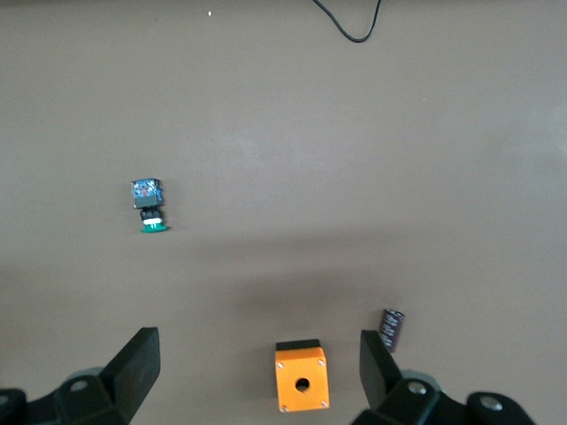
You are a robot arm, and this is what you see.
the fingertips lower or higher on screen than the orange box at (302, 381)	higher
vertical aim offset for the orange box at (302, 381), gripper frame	22.7 cm down
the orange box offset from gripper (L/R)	3.9 cm to the right
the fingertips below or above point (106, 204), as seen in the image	below
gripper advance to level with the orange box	31.9 cm
